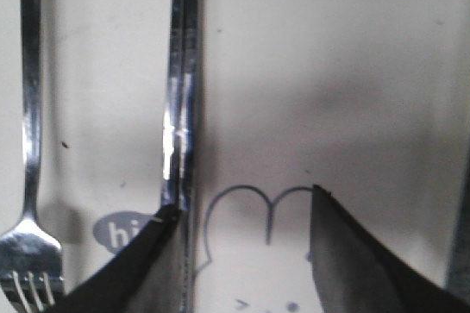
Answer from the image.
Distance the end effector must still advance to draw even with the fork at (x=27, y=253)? about 0.023 metres
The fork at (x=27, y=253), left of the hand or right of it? left
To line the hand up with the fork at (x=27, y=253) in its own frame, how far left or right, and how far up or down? 0.077 metres left; 0.024 metres down
